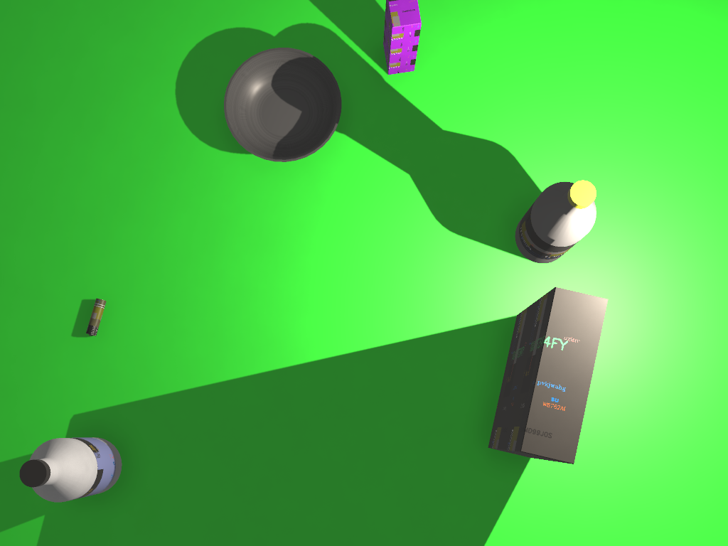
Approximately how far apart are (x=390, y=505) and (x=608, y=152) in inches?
22.70

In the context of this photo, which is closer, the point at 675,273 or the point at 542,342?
the point at 542,342

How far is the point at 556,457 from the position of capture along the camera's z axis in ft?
4.212

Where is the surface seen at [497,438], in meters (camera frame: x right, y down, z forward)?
(0.172, 0.213, 1.522)

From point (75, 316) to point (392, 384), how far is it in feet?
1.464

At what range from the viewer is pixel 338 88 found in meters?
1.620

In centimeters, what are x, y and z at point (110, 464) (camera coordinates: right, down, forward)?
(-32.8, 24.8, 152.6)

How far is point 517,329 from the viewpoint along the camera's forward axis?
1.575 meters

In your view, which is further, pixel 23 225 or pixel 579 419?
pixel 23 225

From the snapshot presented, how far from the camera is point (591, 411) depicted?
1611mm

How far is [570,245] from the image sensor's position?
1.492 metres

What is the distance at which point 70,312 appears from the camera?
162.5 cm

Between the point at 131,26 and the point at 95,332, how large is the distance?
1.439 feet

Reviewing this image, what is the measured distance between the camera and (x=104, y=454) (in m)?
1.508

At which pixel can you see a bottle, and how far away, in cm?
(72,468), 138.1 cm

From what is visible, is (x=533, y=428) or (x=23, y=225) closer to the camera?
(x=533, y=428)

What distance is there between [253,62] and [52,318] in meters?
0.449

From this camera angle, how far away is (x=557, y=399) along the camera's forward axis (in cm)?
129.2

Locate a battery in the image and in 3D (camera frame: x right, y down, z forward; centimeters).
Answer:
(96, 317), at (-36.5, 6.1, 161.0)
